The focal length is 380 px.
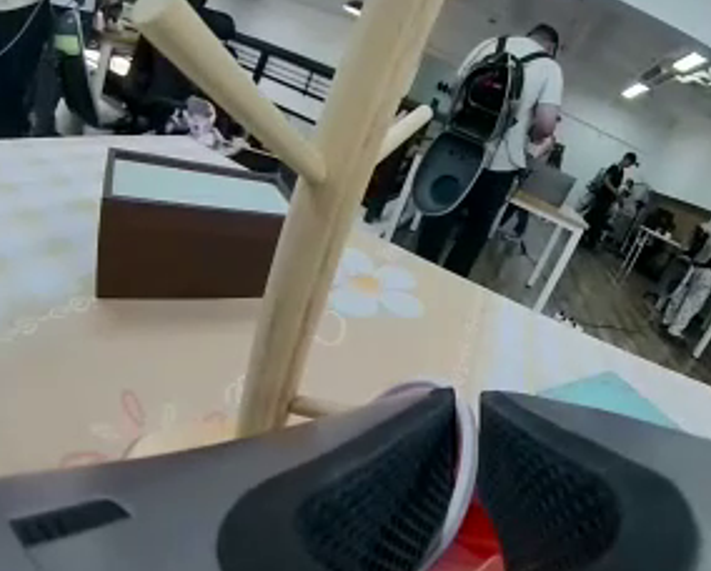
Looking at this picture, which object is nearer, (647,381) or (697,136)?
(647,381)

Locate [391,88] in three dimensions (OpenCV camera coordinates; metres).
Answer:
(0.008, -0.055, 0.099)

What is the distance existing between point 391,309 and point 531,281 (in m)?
2.977

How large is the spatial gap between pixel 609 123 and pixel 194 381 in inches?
213.71

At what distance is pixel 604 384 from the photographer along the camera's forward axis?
40.0 cm

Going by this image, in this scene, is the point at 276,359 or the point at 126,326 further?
the point at 126,326

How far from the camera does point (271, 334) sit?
0.140 m

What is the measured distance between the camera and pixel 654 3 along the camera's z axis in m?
1.535

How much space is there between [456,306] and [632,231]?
5.389 meters

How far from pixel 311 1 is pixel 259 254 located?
17.436ft

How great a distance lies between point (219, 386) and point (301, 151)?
26.6cm

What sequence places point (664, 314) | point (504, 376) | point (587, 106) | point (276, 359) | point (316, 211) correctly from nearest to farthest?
1. point (316, 211)
2. point (276, 359)
3. point (504, 376)
4. point (664, 314)
5. point (587, 106)

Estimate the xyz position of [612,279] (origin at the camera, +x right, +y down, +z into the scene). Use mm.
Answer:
(3101, 33, 3978)

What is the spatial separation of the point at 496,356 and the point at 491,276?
266.9 centimetres

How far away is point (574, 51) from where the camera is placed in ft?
12.171

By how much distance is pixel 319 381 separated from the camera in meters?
0.355

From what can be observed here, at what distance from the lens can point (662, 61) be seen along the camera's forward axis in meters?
3.186

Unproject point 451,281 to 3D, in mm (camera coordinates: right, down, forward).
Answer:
(160, -3, 631)

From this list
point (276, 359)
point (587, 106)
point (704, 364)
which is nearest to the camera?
point (276, 359)

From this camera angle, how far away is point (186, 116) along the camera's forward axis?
175.7 centimetres

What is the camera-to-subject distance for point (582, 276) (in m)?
3.739

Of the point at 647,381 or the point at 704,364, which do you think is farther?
the point at 704,364

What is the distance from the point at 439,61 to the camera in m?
4.259
